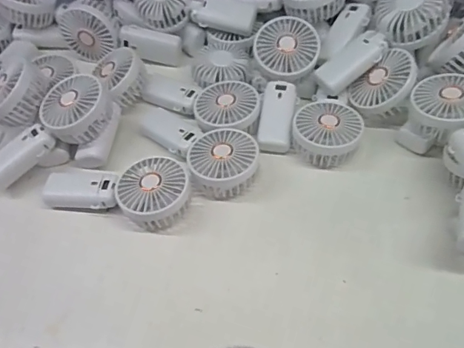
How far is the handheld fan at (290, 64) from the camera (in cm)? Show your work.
Edges: (285, 15), (285, 152)
Real size ~ 18.3 cm
Size in pixels = 152 - 15 = 137 px
Focal length ~ 430 px
Depth = focal length * real size / size in pixels = 430 * 18.3 / 137 = 57.4 cm
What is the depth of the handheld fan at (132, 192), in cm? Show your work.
Edges: (42, 193), (191, 193)
Real size ~ 18.1 cm
Size in pixels = 191 - 42 = 149 px
Depth = focal length * real size / size in pixels = 430 * 18.1 / 149 = 52.2 cm
